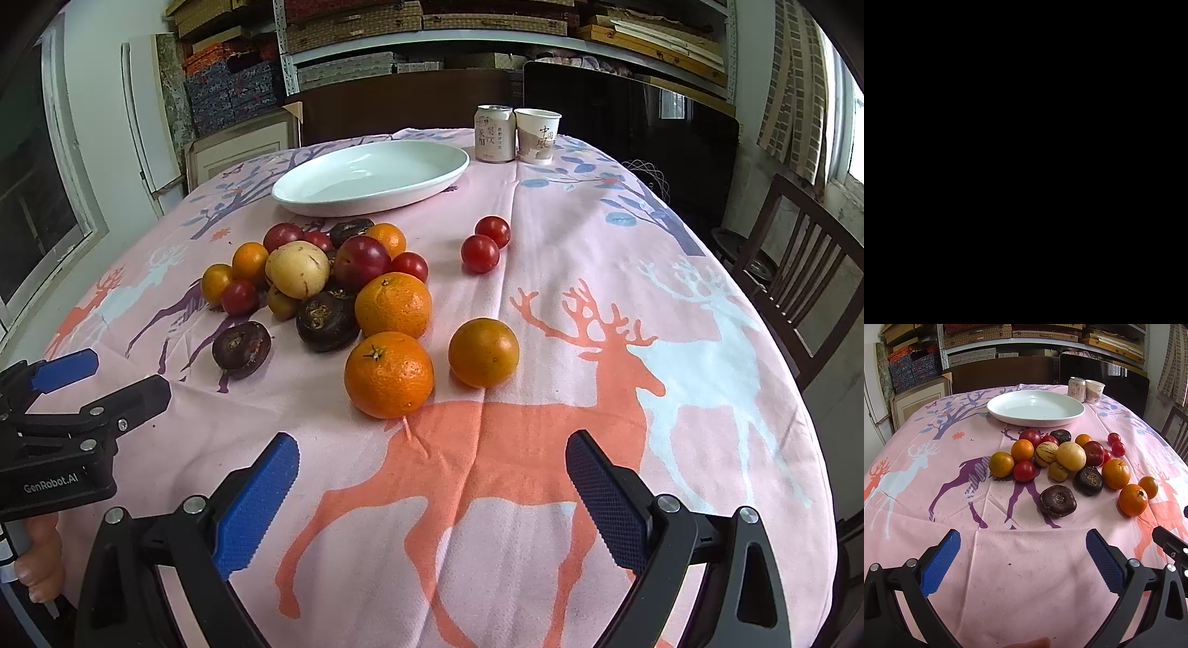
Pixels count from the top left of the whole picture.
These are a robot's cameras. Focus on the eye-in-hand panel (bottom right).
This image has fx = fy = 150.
the dark flat fruit at 1057,501 depth (mm):
174
depth of the spot at pixel 1006,569 (mm):
140
the spot at pixel 944,606 distance from viewpoint (mm):
106
line length the spot at pixel 935,376 to the spot at pixel 938,369 (mm):
82
